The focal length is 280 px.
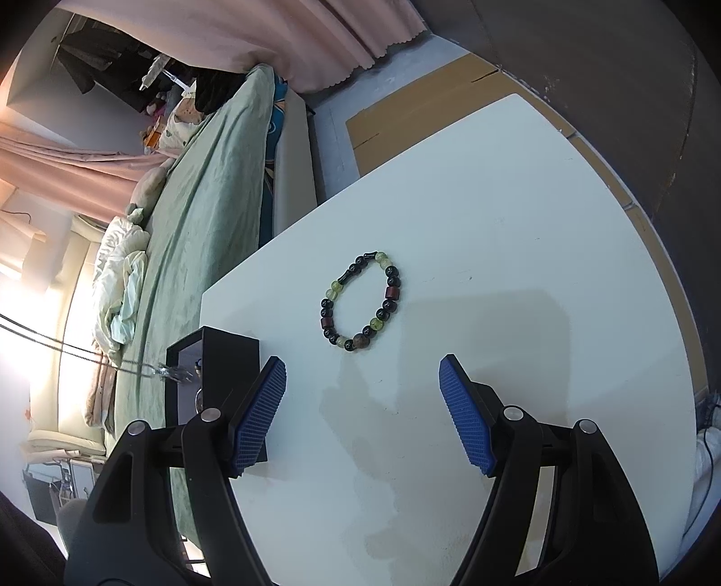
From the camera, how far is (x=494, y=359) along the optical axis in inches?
5.14

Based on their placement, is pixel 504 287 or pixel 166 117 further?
pixel 166 117

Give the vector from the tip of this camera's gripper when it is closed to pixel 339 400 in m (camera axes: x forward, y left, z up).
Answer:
(0.050, 0.016, -0.041)

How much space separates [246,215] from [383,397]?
506 millimetres

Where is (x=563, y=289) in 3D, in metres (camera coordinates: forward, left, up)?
(0.117, -0.105, -0.001)

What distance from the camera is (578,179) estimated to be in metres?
0.120

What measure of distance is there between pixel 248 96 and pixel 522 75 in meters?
0.950

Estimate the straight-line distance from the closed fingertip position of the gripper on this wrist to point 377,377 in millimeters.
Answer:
45

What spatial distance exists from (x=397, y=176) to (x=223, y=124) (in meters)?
0.891

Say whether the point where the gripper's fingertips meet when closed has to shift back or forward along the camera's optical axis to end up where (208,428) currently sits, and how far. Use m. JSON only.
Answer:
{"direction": "back", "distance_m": 0.065}

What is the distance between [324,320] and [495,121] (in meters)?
0.200

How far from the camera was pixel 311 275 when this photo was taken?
0.232 m

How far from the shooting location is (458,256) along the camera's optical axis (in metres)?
0.160

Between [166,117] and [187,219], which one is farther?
[166,117]

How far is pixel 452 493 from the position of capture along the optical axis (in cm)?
11.7

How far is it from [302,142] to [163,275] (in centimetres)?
72.2

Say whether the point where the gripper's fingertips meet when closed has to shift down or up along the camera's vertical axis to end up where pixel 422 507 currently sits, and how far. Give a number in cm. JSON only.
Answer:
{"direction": "down", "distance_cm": 9.1}

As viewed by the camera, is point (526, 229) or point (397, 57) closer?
point (526, 229)

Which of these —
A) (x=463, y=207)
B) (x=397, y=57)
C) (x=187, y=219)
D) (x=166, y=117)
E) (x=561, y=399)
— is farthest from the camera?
(x=166, y=117)

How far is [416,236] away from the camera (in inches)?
7.17

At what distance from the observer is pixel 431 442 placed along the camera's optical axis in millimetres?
135

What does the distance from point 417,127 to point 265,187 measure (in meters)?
0.565

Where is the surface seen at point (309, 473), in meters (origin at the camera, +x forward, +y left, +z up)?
(0.172, 0.039, -0.140)

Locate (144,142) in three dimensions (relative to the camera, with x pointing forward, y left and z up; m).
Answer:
(1.426, 1.687, 1.139)

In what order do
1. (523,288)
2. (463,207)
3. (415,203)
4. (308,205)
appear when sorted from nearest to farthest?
(523,288)
(463,207)
(415,203)
(308,205)

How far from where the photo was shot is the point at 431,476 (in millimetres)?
128

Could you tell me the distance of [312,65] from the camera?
1.081m
